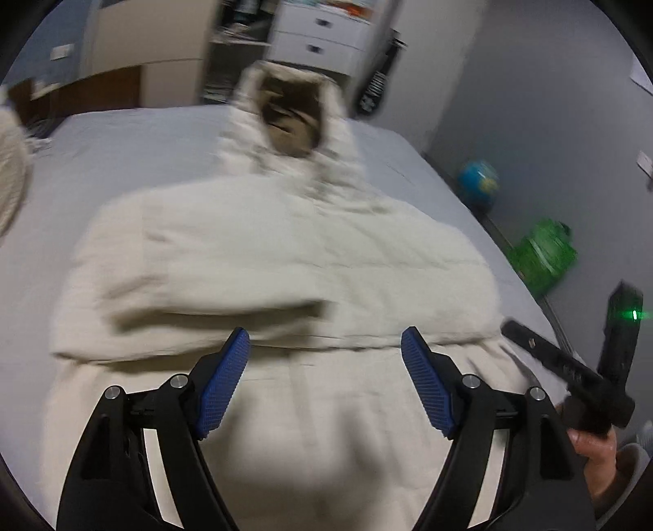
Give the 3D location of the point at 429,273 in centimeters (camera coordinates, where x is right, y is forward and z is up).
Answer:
(13.3, 31.0, -1.0)

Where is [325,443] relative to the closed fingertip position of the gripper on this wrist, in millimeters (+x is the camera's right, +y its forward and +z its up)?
(-2, 19, -95)

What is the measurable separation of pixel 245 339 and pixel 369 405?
129 millimetres

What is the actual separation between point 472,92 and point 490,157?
0.62m

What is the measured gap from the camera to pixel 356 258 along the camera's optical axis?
29.8cm

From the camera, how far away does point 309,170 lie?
0.34 meters

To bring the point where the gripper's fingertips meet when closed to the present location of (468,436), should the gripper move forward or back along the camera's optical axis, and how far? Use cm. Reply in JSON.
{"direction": "back", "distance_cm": 8.4}

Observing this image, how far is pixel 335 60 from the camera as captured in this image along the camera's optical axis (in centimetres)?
108.9

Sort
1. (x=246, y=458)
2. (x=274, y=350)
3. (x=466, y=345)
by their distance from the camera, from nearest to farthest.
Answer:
(x=246, y=458) < (x=274, y=350) < (x=466, y=345)

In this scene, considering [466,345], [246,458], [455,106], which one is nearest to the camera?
[246,458]

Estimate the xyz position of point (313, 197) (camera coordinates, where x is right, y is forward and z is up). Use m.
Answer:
(-0.019, 0.338, 0.094)

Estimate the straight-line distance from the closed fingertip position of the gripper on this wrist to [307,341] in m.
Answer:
0.08

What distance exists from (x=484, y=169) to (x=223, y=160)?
1421 millimetres

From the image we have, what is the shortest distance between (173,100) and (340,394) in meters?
1.59

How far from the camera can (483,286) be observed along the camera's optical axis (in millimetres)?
311

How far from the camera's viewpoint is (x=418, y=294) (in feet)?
0.92

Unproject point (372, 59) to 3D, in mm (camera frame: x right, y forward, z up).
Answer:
(324, 1342, 1499)

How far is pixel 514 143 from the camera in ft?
3.89

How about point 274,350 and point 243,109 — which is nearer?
point 274,350

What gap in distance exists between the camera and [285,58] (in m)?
1.04

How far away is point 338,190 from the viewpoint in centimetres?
34.8

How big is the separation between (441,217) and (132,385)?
582mm

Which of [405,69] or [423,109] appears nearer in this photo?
[405,69]

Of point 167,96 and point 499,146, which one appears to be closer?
point 167,96

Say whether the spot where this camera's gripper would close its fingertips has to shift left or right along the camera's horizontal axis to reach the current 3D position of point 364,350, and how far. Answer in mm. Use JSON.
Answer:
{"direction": "right", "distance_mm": 34}

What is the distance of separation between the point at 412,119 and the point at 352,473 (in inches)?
91.22

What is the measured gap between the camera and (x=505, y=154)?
4.197 ft
